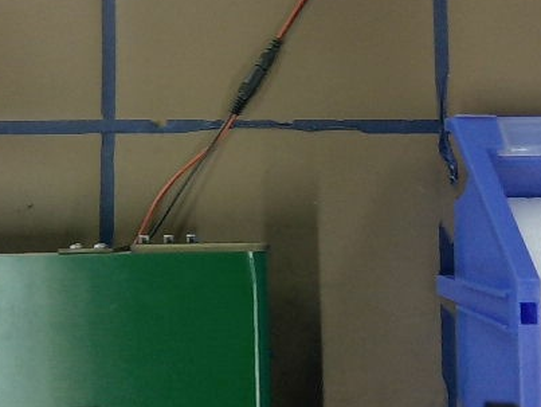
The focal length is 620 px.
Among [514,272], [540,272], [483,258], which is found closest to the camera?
[514,272]

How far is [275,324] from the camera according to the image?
1.435 ft

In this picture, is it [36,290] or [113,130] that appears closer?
[36,290]

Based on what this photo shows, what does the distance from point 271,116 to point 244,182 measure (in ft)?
0.165

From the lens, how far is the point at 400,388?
438mm

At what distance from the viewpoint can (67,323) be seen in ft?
1.200

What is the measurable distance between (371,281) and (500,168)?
0.115 m

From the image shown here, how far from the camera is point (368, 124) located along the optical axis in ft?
1.454

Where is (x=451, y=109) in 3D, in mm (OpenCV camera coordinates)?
(127, -66, 445)

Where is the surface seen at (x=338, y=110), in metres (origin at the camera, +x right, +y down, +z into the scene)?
(0.048, -0.065, 0.443)

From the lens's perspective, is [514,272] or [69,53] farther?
[69,53]

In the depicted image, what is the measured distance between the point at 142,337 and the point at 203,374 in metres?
0.041

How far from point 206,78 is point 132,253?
14.4cm

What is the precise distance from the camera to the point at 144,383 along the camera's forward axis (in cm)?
36.5

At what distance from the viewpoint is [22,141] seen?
1.437 feet

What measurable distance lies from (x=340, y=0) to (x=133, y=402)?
302 mm

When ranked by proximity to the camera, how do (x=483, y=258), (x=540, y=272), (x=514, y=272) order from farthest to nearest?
(x=540, y=272) → (x=483, y=258) → (x=514, y=272)

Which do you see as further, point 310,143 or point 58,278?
point 310,143

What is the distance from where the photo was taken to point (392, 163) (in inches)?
17.43

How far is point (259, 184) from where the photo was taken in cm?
44.0

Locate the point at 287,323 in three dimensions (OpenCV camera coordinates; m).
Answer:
(0.012, 0.083, 0.438)

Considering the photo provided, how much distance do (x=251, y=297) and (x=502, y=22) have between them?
0.871 ft

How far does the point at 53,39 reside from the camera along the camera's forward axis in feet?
1.444
